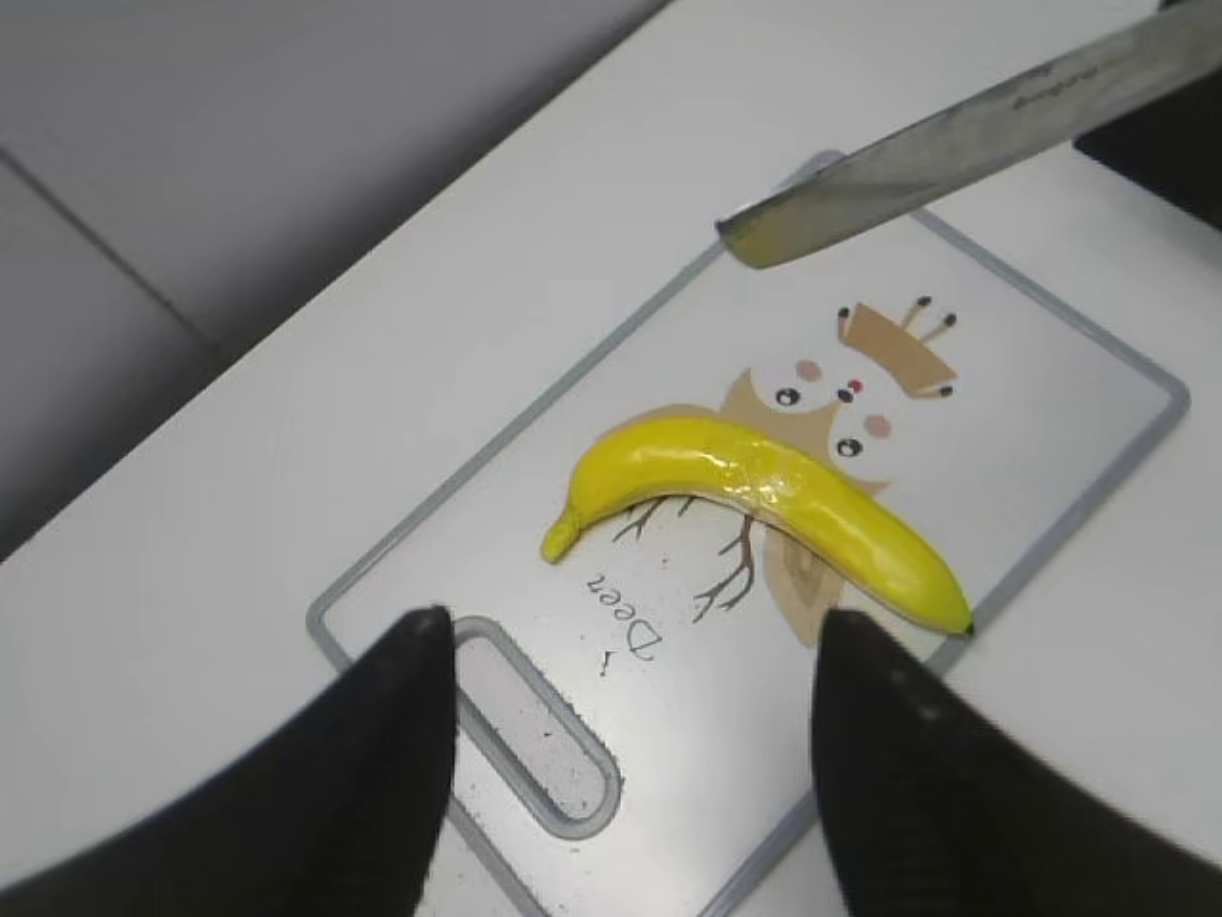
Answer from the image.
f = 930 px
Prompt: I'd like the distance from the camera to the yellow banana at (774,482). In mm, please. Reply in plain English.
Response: The depth is 390 millimetres.

